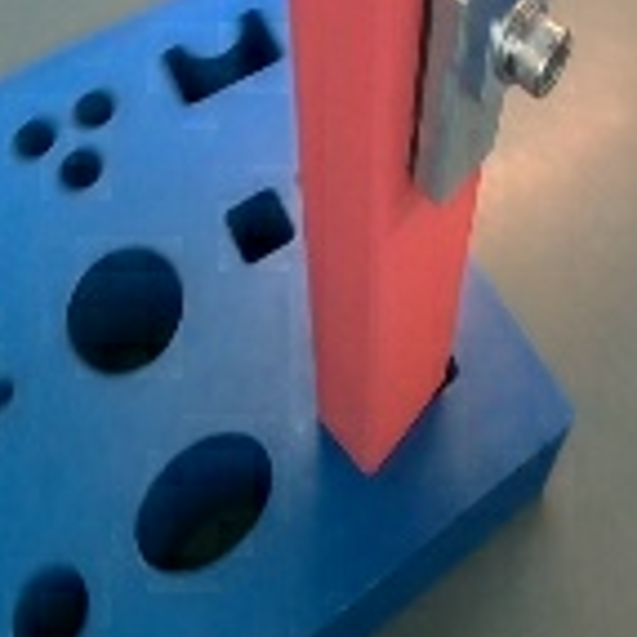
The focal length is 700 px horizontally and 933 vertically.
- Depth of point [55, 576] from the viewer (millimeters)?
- Roughly 226 millimeters.
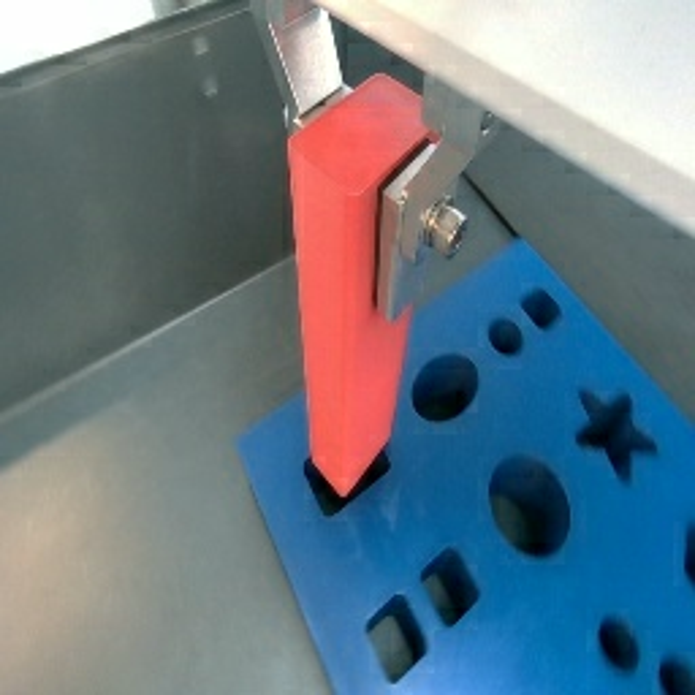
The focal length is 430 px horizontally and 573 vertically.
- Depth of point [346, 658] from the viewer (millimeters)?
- Roughly 194 millimeters.
